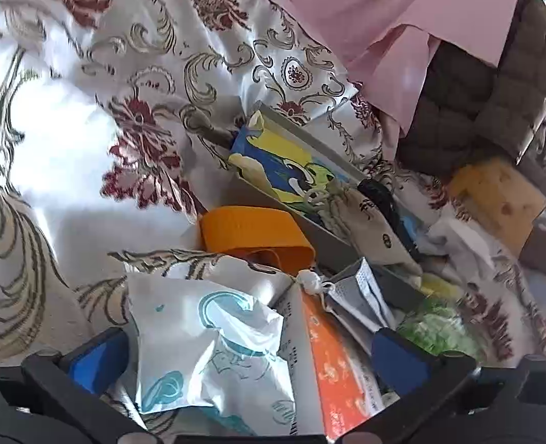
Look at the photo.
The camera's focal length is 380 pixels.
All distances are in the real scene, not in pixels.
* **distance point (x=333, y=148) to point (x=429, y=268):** 10.9 inches
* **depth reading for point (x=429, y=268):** 16.8 inches
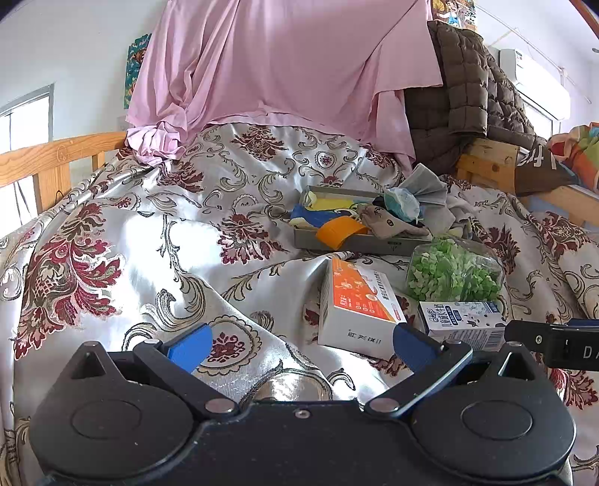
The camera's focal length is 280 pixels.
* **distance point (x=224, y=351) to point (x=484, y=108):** 36.9 inches
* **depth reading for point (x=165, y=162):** 25.2 inches
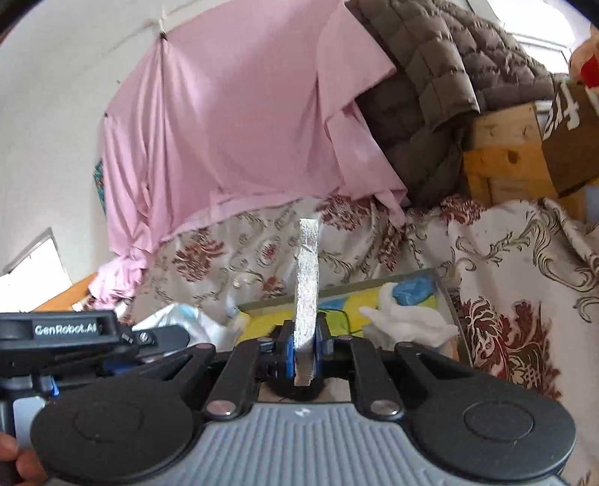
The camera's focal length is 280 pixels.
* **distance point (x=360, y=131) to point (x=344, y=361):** 25.7 inches
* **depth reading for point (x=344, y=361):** 3.5 inches
